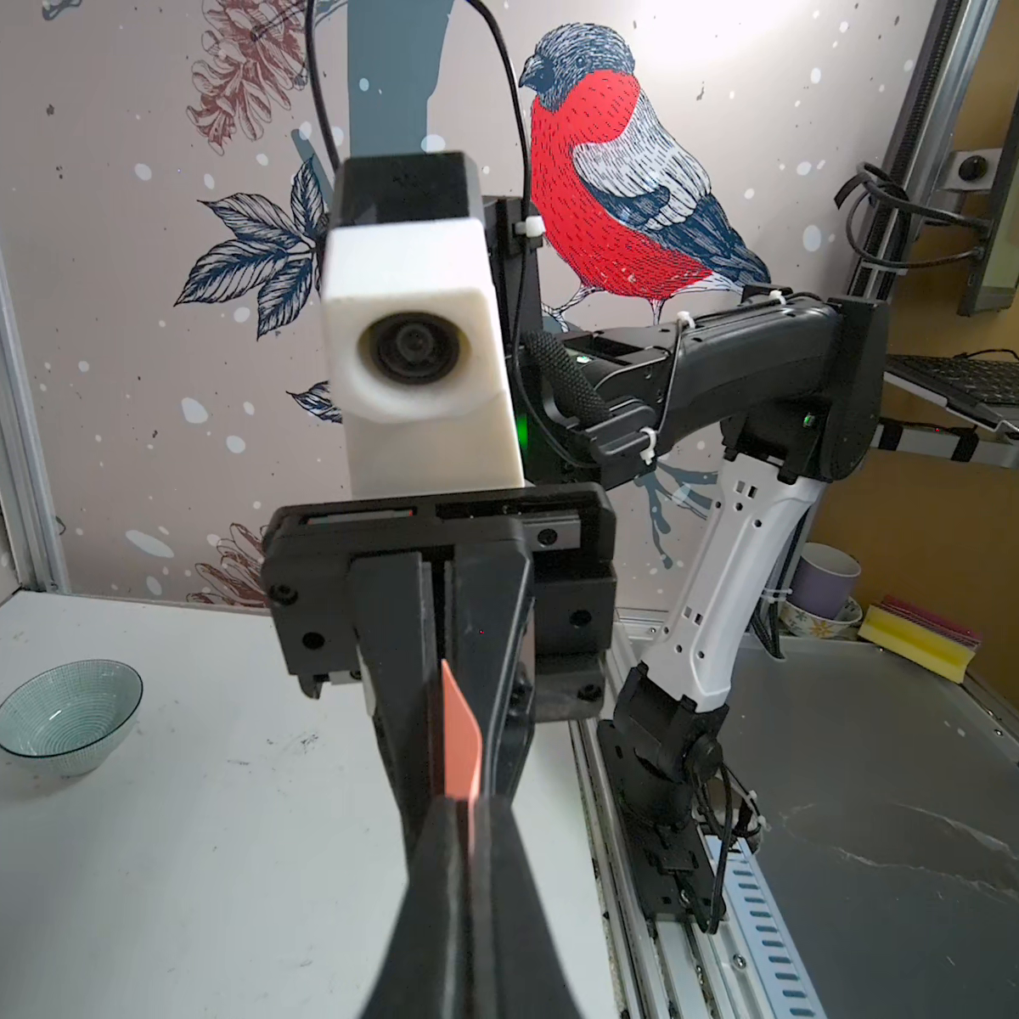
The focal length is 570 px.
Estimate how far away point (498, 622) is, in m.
0.134
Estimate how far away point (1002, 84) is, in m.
0.612
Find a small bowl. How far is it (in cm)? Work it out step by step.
Location: (805, 624)
Endpoints: (783, 621), (862, 616)
Span in pixels = sqrt((862 - 783)^2 + (621 - 616)^2) = 79 px
True span: about 11.7 cm
Distance from the camera = focal length * true span / span in pixels = 570 * 11.7 / 79 = 84.4 cm
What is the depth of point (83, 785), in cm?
51.7
